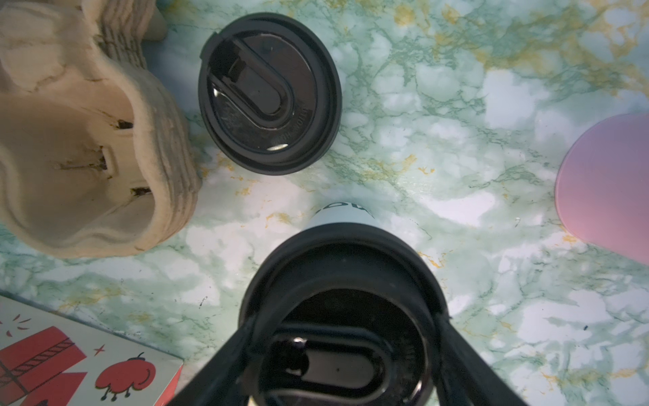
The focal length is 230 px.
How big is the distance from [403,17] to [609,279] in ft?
0.953

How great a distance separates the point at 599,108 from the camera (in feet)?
0.601

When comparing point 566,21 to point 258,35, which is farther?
point 566,21

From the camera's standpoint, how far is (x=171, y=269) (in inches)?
8.12

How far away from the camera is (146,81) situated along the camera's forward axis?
124 millimetres

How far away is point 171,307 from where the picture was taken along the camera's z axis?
0.700 ft

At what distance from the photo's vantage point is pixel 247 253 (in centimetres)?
20.4

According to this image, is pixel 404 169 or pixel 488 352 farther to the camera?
pixel 488 352

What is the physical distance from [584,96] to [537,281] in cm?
15.3

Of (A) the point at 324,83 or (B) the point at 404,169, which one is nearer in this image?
(A) the point at 324,83

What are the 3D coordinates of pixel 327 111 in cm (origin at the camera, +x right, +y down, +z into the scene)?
(-0.9, -4.7, 13.5)

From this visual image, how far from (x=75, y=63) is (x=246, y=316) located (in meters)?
0.150

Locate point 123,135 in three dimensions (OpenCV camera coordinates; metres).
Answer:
(-0.155, -0.041, 0.160)

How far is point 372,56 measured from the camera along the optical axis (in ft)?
0.572

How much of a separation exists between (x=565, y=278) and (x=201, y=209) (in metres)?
0.336

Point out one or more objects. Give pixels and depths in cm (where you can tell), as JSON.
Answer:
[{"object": "spare lids", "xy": [269, 93], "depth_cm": 12.7}, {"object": "black lid", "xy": [337, 274]}]

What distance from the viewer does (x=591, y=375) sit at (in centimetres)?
23.3

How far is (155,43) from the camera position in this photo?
0.170 meters
